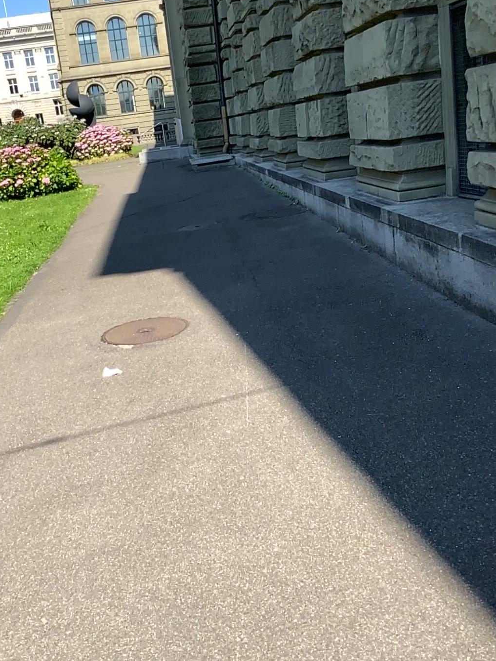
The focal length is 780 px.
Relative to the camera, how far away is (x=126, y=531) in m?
2.99

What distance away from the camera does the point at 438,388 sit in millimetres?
3910

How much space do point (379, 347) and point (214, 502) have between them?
181cm

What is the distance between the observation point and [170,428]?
3.90 metres

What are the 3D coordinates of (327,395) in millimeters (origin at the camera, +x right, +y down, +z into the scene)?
(409, 334, 4028)

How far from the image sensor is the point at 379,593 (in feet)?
7.97

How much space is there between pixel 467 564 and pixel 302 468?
0.95 m

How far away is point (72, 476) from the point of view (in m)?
3.50

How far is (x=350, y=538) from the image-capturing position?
9.03 ft

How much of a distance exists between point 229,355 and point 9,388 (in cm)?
136

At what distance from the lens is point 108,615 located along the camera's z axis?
2.50 metres

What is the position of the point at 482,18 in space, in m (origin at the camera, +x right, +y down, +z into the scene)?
(1.35, -1.80, 4.58)

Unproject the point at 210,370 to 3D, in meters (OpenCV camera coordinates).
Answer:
(-0.22, 0.23, 4.62)

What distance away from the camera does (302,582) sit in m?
2.54

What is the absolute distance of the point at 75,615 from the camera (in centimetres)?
251
